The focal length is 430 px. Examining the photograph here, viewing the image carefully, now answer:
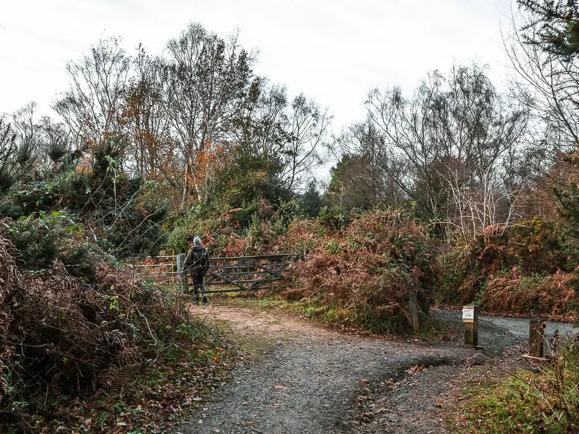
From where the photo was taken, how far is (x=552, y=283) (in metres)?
13.0

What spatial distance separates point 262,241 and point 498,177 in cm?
1338

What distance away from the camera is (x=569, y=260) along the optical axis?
302 inches

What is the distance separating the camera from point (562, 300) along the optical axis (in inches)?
492

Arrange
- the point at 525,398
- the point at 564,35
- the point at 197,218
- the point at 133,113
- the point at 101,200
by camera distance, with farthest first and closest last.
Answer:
the point at 133,113 → the point at 197,218 → the point at 101,200 → the point at 564,35 → the point at 525,398

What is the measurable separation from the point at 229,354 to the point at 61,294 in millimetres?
3207

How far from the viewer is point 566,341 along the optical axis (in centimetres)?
638

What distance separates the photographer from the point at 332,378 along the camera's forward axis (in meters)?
6.50

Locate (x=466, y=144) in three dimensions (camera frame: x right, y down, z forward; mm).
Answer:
(9328, -3823, 22703)

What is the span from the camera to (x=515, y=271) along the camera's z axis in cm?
1406

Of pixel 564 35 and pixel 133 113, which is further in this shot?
pixel 133 113

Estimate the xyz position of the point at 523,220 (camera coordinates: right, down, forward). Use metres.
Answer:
(8.21, 0.13, 15.15)

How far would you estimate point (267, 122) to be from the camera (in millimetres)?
27031

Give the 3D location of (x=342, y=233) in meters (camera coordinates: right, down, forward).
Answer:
(1.56, 0.47, 12.59)

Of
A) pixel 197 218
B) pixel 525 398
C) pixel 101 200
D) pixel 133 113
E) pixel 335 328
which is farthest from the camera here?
pixel 133 113

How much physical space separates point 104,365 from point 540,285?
12.6 meters

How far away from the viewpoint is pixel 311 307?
1152cm

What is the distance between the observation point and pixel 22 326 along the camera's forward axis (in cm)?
472

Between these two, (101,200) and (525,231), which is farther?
(525,231)

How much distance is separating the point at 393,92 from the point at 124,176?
63.6 feet

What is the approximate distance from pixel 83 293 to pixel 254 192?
1574cm

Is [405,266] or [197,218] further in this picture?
[197,218]

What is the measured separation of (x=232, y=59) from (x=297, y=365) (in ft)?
67.9
